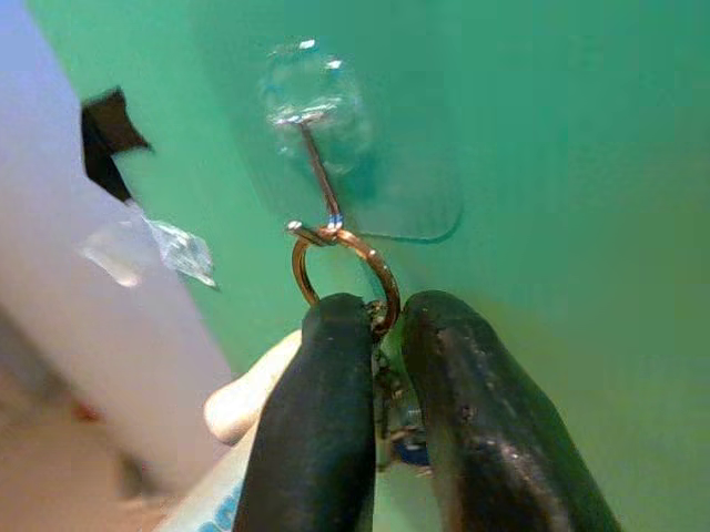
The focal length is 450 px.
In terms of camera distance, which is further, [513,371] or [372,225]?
[372,225]

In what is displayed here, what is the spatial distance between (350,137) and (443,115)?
0.020m

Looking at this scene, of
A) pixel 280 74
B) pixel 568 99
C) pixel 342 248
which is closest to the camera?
pixel 568 99

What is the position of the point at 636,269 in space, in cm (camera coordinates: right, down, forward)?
(4.5, 0.2, 7.0)

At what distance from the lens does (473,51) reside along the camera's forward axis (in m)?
0.062

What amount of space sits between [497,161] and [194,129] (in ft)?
0.235

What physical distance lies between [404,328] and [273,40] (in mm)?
60

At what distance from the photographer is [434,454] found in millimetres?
68

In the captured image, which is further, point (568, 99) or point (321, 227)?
point (321, 227)

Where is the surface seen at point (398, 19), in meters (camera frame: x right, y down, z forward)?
(0.007, -0.035, 0.065)

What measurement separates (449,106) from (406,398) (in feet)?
0.210

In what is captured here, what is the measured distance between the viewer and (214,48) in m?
0.087

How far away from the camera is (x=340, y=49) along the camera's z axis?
74 millimetres

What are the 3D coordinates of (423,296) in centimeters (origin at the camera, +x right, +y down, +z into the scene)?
(1.4, 0.7, 8.9)

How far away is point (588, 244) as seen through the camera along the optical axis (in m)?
0.071

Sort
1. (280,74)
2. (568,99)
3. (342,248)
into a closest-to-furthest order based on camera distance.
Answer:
(568,99) → (280,74) → (342,248)

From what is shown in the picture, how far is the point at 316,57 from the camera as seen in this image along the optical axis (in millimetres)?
77

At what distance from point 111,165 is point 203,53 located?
0.245 ft

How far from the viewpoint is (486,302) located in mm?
86

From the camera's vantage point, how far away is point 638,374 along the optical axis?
0.078 meters

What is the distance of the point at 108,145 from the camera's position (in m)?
0.137

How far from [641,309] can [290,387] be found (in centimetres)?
5.8

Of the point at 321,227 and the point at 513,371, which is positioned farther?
the point at 321,227
